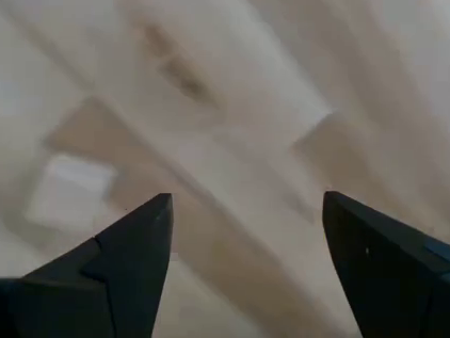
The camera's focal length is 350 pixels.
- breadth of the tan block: 0.039 metres
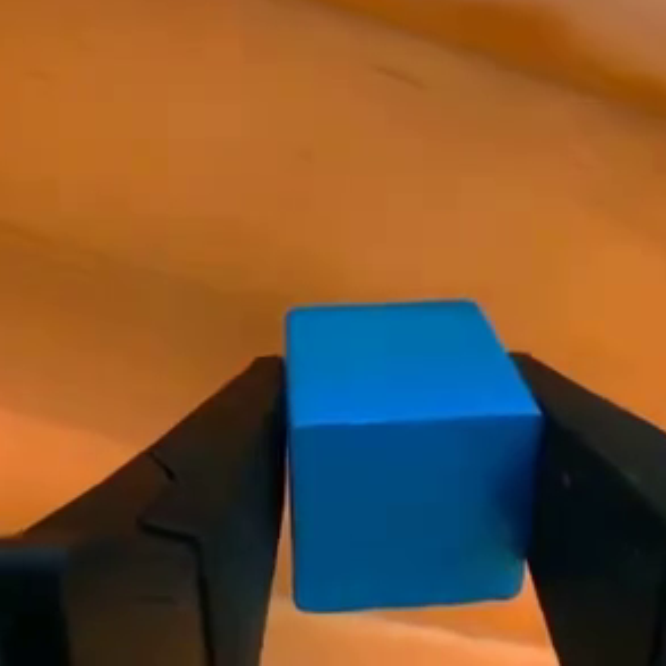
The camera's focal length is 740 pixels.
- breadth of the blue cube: 0.029 metres
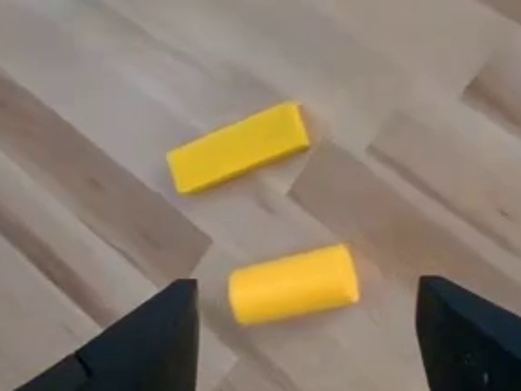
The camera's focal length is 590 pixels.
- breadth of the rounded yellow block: 0.030 metres
